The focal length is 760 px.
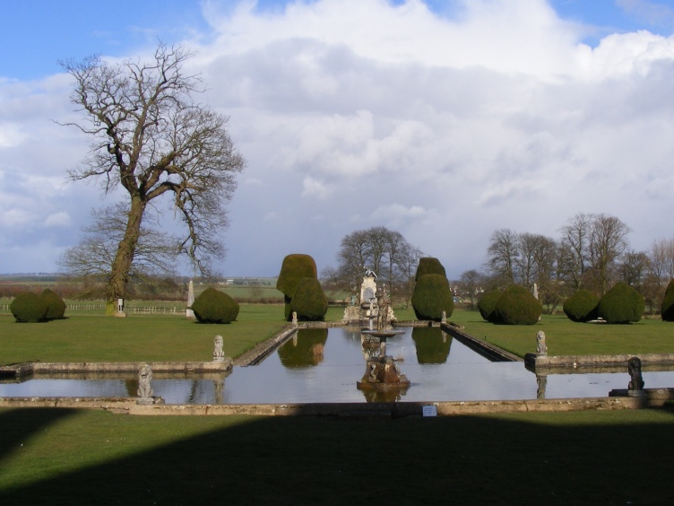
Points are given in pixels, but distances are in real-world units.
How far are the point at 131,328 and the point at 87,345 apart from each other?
619 centimetres

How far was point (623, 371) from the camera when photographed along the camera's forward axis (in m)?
15.9

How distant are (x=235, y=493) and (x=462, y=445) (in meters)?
2.70

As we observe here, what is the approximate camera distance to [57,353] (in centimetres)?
1887

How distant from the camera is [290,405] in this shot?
32.7ft

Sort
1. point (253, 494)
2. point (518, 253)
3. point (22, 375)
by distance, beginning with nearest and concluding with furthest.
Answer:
point (253, 494)
point (22, 375)
point (518, 253)

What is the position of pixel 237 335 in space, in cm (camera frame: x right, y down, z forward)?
(-323, 271, 2511)

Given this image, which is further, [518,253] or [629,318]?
[518,253]

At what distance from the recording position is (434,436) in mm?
8104

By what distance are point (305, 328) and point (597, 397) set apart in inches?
935

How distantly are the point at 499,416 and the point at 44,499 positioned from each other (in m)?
5.63

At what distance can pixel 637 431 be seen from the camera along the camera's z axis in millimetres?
8270

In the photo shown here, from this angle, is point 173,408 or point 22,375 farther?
point 22,375

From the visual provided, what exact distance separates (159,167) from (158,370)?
1841 cm

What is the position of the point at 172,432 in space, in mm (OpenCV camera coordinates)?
(-1822, 1996, 8557)

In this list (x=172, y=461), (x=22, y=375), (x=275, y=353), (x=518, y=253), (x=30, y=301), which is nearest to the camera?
(x=172, y=461)

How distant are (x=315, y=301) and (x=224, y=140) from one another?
8553 millimetres

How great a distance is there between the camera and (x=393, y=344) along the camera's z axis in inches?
960

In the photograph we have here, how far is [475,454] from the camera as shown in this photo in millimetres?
7158

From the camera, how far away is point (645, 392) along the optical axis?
34.5 feet

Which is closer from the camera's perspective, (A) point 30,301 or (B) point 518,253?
(A) point 30,301

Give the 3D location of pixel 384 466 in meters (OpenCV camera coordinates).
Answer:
(0.41, 1.88, 6.70)

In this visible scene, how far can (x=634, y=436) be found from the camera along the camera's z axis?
7949mm
